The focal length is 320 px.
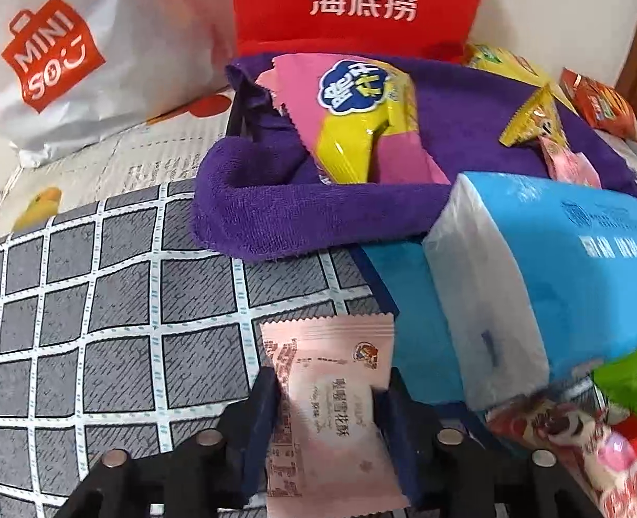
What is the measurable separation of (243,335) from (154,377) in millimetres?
44

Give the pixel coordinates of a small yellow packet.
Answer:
[535,120]

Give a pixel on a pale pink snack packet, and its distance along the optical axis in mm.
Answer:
(328,402), 96 mm

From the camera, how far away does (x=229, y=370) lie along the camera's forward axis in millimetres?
123

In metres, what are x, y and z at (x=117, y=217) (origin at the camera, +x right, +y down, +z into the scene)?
(-0.119, -0.028, 0.164)

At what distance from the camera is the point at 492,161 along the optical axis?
0.702 ft

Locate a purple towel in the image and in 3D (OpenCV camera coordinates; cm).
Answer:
(465,113), at (13.5, -14.0, 26.0)

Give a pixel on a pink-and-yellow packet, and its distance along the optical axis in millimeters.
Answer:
(360, 119), 136 millimeters

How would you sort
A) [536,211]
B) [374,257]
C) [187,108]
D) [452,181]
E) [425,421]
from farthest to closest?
[187,108], [452,181], [374,257], [536,211], [425,421]

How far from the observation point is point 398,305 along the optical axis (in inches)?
5.60

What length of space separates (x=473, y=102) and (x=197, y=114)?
26.3 cm

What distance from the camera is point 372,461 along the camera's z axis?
86 mm

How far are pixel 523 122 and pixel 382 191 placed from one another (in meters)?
0.183

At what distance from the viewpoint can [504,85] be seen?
273 millimetres

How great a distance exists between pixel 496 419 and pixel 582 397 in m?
0.059

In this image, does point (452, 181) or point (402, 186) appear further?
point (452, 181)

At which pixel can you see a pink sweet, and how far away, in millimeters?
(569, 163), 197 millimeters

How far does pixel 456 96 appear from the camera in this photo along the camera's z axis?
277 millimetres

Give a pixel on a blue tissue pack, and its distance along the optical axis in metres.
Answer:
[559,275], 0.086 metres

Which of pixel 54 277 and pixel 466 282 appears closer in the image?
pixel 466 282

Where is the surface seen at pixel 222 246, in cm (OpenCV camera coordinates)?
(-4.5, -0.6, 14.9)

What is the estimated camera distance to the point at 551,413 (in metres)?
0.095

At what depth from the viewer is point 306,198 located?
131mm
